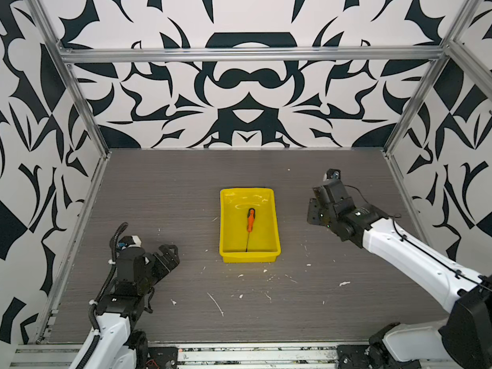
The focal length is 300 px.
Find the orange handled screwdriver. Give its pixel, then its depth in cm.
(251, 214), 100.7 cm
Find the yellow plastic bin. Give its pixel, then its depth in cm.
(249, 233), 98.3 cm
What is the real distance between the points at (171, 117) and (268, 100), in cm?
37.3
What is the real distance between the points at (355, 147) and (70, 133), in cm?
111.1
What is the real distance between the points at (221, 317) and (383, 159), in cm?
89.3
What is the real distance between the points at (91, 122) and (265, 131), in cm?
67.3
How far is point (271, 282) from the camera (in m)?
0.890
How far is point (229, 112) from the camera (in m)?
1.149
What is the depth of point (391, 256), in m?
0.537
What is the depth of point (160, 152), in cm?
125.5
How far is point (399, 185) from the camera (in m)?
1.181
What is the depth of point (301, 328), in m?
0.809
